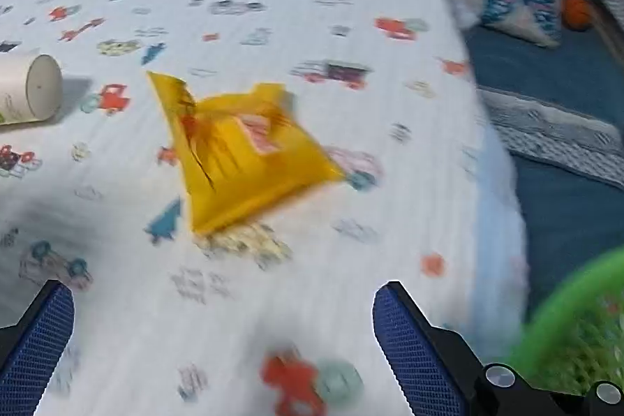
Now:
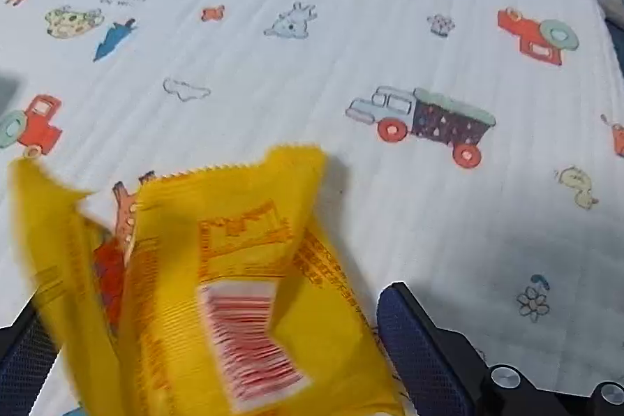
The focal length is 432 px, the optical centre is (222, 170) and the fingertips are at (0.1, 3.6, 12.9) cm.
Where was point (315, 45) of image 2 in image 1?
[271, 46]
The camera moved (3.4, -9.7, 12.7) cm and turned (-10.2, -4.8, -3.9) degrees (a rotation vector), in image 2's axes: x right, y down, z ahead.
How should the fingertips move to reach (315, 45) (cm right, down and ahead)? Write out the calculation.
Same point in image 1: (271, 46)
Lens distortion: small
Without the rotation = (271, 46) rotated by (10.2, 4.8, 3.9) degrees = (325, -40)
Parallax in y = -40 − 45 = -85 px
Pixels from centre = -40 − 170 = -210 px
Depth = (focal length × move down − pixels from centre × move ahead) / parallax = (432 × (-9.7) − (-210) × 12.7) / (-85) = (-4190.4 − (-2667)) / (-85) = -1523.4 / (-85) = 17.9 cm
Right of the camera ≈ 4.0 cm
Down from the camera ≈ -5.5 cm
From the fingertips = (right, down, depth) − fingertips = (4.0, -5.5, 17.9) − (0.1, 3.6, 12.9) = (3.9, -9.1, 5.0) cm
If I closed now, would that point be between the fingertips? no
